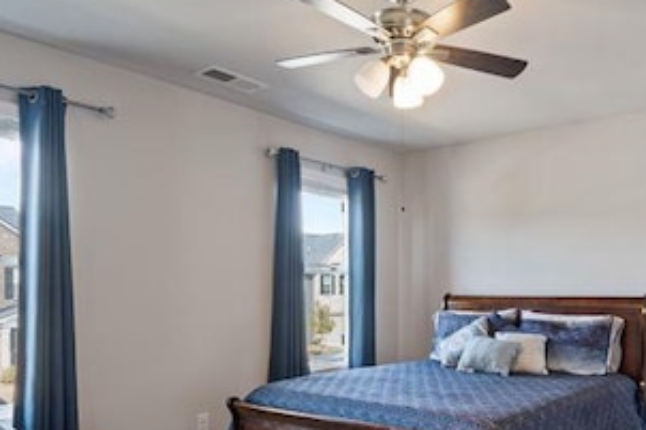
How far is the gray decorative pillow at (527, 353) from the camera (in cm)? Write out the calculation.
Edges: (495, 338), (546, 338)
Physical size ≈ 32.0 cm
Size in the image = 546 − 495 = 51 px
Focal length ≈ 620 px
Depth = focal length × physical size ÷ size in the image = 620 × 32.0 ÷ 51 = 389.0 cm
